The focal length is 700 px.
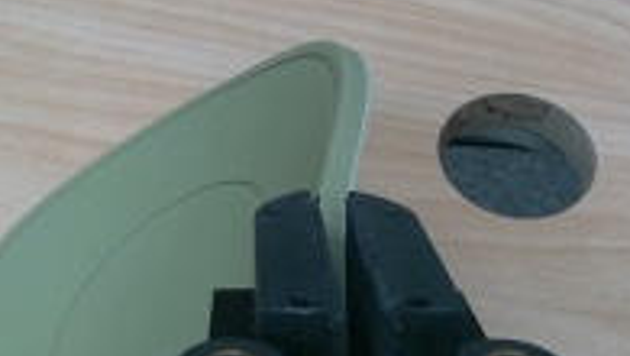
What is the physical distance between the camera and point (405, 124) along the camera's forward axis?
0.241 m

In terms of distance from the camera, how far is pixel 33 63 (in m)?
0.261

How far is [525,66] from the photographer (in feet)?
0.834

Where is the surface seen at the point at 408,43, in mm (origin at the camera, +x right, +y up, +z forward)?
(34, 49, 262)

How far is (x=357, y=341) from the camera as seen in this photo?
0.090 metres

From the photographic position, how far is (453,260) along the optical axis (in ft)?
0.694

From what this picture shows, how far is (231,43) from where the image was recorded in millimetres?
264

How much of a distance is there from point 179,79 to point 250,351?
0.194 metres

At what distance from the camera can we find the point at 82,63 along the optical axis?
26.1cm

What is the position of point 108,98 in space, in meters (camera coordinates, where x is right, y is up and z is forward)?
(-0.075, 0.028, 0.250)

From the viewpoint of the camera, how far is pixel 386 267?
86 millimetres

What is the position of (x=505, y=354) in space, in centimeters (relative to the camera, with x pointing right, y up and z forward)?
(1.9, -1.8, 7.3)

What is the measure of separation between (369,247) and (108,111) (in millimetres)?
178

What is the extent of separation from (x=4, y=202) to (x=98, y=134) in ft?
0.128

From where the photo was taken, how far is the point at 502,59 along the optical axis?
0.256m

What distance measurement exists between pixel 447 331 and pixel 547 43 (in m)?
0.206

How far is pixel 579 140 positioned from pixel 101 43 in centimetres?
17.6
